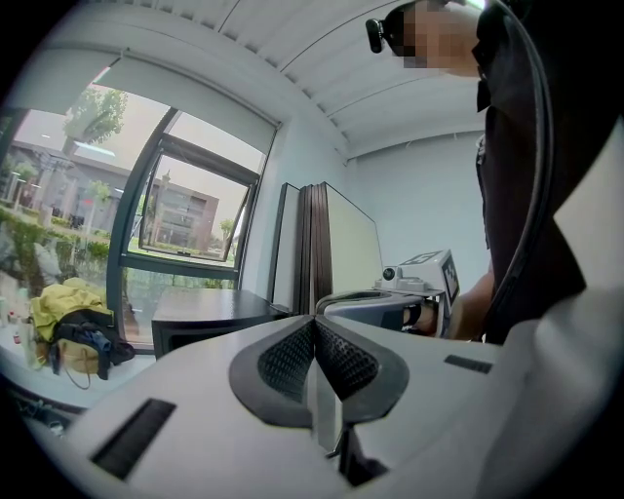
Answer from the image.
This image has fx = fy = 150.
Tell me the distance between the camera and the spot at <419, 241>. Use inches. Answer in a sentence.
Looking through the camera, the spot at <419, 241> is about 48.2 inches away.
Tell me the distance between the camera and the fridge at pixel <211, 315>. Use inches. Answer in a sentence.
Looking through the camera, the fridge at pixel <211, 315> is about 12.1 inches away.
Tell me the distance between the camera and the spot at <283, 215>. Use inches. Answer in a sentence.
Looking through the camera, the spot at <283, 215> is about 39.6 inches away.
Tell me the distance between the camera and the spot at <407, 152>. Use inches. Answer in a sentence.
Looking through the camera, the spot at <407, 152> is about 54.7 inches away.
Tell me the distance between the camera and the spot at <330, 231>. Use inches. Answer in a sentence.
Looking through the camera, the spot at <330, 231> is about 33.4 inches away.
Tell me the distance between the camera and the spot at <370, 309>. Use inches. Answer in a sentence.
Looking through the camera, the spot at <370, 309> is about 4.8 inches away.
